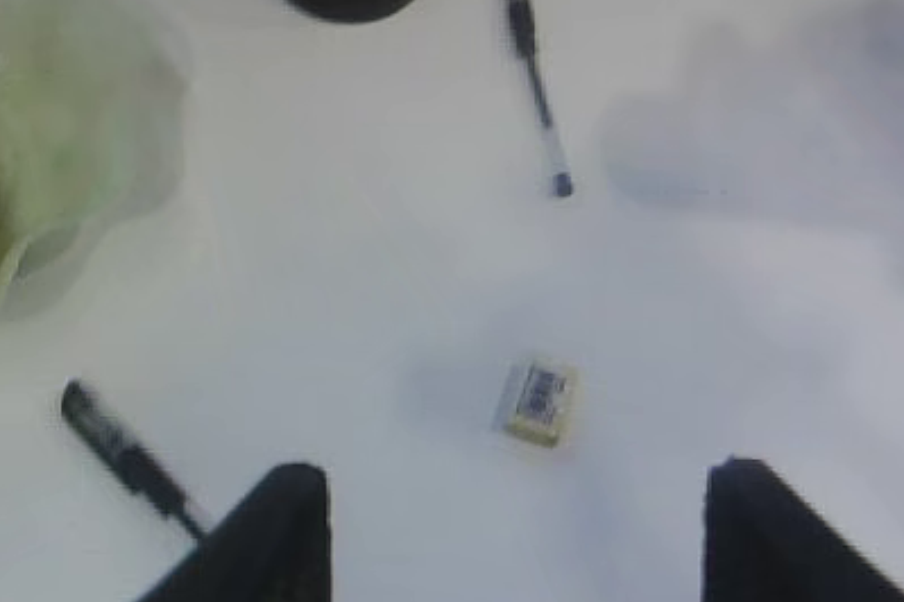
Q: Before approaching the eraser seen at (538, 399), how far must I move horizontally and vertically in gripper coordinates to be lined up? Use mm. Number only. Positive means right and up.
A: (11, -147)
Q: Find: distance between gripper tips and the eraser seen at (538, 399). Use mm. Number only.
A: 332
